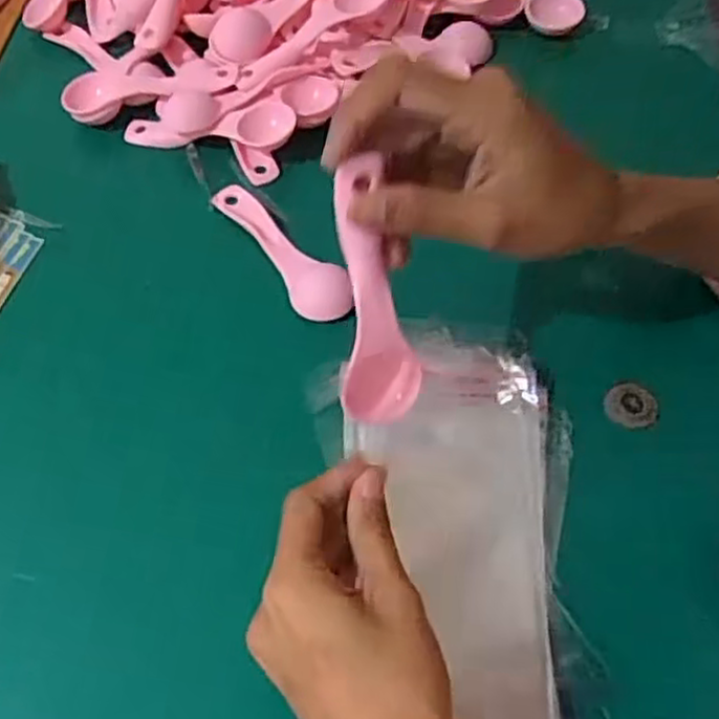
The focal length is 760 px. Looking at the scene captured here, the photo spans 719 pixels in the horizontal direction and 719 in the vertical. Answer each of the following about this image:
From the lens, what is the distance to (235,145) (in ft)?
1.474

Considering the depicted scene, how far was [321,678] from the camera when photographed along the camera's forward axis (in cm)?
26.4

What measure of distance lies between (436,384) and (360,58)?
0.727 ft

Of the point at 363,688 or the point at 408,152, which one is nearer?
the point at 363,688

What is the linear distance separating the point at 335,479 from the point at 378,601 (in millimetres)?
56

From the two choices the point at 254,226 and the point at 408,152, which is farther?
the point at 254,226

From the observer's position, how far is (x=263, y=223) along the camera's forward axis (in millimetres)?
434

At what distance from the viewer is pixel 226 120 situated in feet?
1.475

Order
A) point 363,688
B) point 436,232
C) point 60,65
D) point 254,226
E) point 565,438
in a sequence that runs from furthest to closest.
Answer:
point 60,65 > point 254,226 > point 565,438 > point 436,232 > point 363,688

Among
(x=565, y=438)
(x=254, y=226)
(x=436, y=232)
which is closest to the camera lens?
(x=436, y=232)

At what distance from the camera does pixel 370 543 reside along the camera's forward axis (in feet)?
0.955

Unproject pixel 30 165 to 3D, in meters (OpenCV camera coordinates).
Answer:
(-0.211, -0.126, 0.463)

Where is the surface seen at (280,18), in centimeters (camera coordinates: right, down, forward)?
(-5.1, -21.9, 47.7)

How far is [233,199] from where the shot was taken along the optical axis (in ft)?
1.451

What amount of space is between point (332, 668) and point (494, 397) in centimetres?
16.4

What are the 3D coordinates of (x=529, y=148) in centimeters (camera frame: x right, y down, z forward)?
(6.1, -7.8, 28.6)

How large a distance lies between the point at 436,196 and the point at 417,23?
27.3 centimetres

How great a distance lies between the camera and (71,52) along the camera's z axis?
0.498 meters

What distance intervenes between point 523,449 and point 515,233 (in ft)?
0.420

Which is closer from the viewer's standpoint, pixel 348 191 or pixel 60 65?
pixel 348 191

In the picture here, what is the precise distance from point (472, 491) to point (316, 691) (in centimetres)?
14.0

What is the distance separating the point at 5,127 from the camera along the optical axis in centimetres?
46.1

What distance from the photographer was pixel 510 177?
0.282 meters
